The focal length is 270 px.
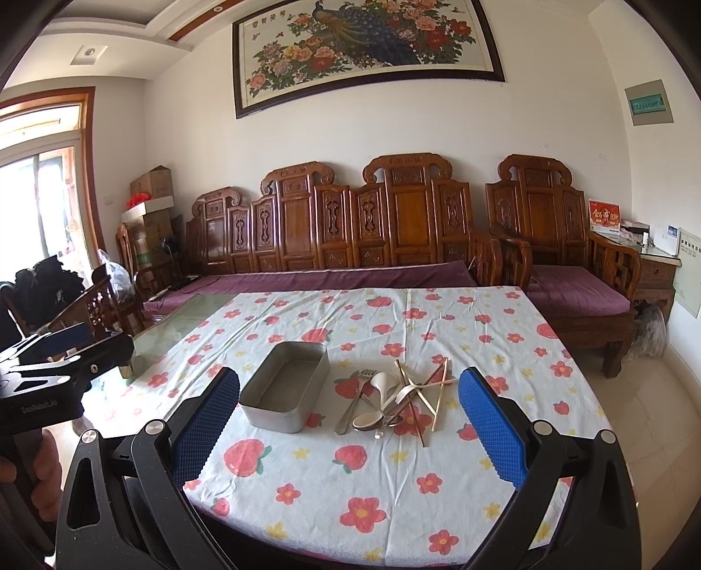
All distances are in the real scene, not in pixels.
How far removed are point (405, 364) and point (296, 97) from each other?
1.725 meters

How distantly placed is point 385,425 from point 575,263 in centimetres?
157.0

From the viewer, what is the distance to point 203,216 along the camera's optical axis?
6.046ft

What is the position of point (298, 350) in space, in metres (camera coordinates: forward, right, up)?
(0.589, -0.113, -0.123)

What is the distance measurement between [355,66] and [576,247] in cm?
174.0

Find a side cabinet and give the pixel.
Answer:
(653, 271)

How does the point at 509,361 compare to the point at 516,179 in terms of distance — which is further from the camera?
the point at 516,179

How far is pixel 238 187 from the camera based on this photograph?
5.696ft

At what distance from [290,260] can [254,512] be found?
1.550 m

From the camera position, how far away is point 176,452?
6.1cm

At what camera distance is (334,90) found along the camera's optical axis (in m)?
1.332

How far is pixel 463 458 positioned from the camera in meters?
0.316

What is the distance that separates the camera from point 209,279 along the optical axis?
1770 millimetres

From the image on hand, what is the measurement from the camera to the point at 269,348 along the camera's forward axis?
0.669 m

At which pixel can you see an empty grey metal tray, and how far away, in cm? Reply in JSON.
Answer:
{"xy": [287, 384], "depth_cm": 52.7}

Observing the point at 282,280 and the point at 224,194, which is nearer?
the point at 282,280

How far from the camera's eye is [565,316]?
80.4 cm

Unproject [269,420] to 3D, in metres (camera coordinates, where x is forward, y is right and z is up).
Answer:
(0.399, -0.132, -0.205)

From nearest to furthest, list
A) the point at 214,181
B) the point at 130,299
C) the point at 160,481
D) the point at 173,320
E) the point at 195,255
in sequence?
the point at 160,481 → the point at 173,320 → the point at 130,299 → the point at 214,181 → the point at 195,255
